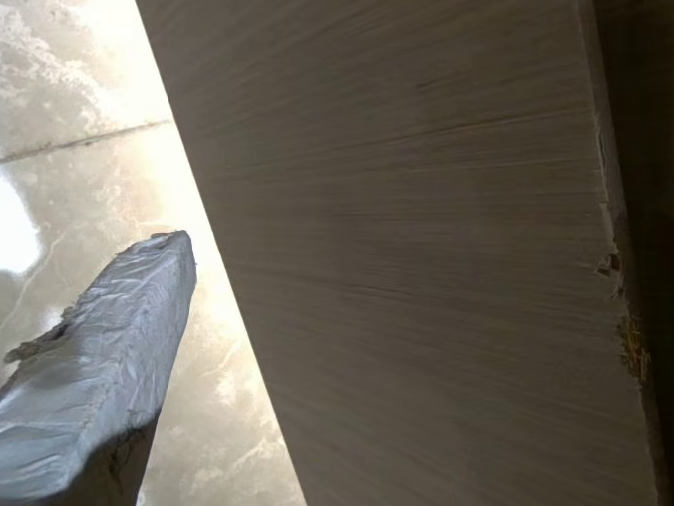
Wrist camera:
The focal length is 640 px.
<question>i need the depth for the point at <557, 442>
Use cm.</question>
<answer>16.0</answer>
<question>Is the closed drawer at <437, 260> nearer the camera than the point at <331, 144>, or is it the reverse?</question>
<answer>closed drawer at <437, 260></answer>
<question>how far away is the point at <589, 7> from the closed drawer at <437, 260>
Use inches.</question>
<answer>3.0</answer>
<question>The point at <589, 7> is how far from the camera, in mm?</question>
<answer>125</answer>
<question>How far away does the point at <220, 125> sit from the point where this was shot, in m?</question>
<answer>0.294</answer>
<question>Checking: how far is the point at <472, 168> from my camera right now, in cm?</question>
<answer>15.7</answer>
